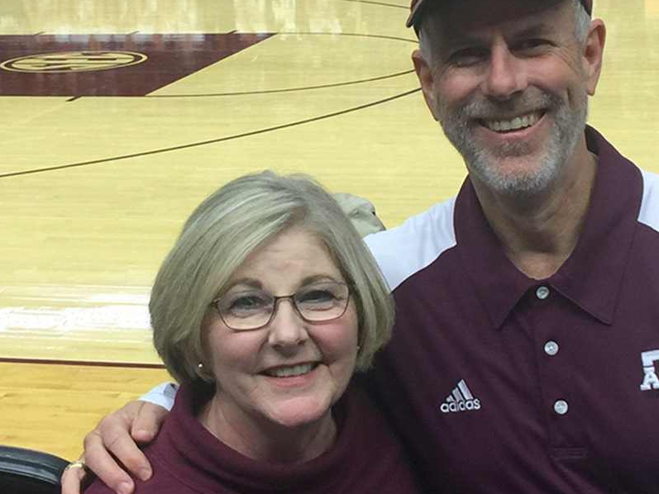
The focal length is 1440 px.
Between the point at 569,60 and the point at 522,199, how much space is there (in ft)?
0.60

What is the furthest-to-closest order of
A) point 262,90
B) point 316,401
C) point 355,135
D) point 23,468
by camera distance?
point 262,90, point 355,135, point 23,468, point 316,401

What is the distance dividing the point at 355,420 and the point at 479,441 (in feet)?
0.51

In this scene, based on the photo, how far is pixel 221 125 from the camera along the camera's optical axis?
28.1 feet

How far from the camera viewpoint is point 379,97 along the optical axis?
9338 millimetres

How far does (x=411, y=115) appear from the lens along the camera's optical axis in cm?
868

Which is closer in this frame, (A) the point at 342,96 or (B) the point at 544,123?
(B) the point at 544,123

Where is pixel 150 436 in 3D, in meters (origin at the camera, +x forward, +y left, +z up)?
(1.75, 0.22, -0.23)

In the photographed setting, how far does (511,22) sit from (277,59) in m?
9.33

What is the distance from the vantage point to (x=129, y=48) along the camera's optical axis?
12.0 metres

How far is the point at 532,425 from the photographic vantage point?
1.74 meters

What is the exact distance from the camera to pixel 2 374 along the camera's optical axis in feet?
15.3

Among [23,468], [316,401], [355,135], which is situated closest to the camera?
[316,401]

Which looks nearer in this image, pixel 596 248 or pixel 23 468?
pixel 596 248

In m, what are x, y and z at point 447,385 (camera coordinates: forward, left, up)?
(1.79, -0.15, -0.17)

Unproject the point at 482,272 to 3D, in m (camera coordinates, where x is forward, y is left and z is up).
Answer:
(1.80, -0.19, -0.03)

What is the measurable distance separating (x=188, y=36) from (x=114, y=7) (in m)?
2.82

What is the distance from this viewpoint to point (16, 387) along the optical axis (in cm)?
454

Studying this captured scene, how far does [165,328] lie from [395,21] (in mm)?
11597

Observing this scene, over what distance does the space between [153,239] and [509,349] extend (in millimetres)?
4453

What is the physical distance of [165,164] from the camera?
755 cm

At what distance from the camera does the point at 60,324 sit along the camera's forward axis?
512cm

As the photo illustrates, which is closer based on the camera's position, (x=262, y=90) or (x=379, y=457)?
(x=379, y=457)
